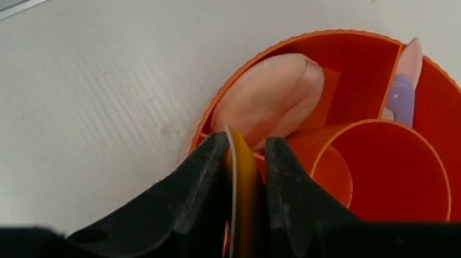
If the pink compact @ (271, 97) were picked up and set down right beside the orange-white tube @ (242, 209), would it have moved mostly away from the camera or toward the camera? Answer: toward the camera
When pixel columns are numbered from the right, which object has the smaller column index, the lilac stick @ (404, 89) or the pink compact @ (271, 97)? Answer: the lilac stick
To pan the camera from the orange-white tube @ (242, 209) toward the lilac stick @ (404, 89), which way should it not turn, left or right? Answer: left
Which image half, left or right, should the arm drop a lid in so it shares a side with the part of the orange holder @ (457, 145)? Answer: right
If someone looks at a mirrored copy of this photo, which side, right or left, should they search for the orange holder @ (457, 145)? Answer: left
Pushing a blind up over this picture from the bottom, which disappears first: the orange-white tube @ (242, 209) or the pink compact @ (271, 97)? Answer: the orange-white tube
